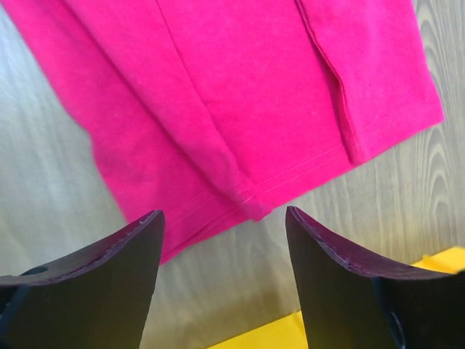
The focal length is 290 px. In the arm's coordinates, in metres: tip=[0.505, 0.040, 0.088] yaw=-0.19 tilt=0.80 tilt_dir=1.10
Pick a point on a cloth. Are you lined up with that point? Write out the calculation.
Cloth: pixel (221, 108)
Spot straight below the gripper: (207, 198)
Error right in the picture ≈ 0.012 m
Error up in the picture ≈ 0.059 m
Picture right, in the arm's axes = (cos(yaw), sin(yaw)) = (cos(-0.19), sin(-0.19)) = (0.982, -0.189)
Picture up, in the arm's axes = (-sin(yaw), cos(yaw)) = (0.189, 0.982)
Move = error right × picture right + error up × picture up = 0.012 × (0.982, -0.189) + 0.059 × (0.189, 0.982) = (0.023, 0.056) m
Target = tip + move = (0.505, 0.040) + (0.023, 0.056) = (0.528, 0.096) m
Distance to move = √(0.023² + 0.056²) = 0.061 m
Lined up (within 0.02 m)? 0.061 ≥ 0.02, so no
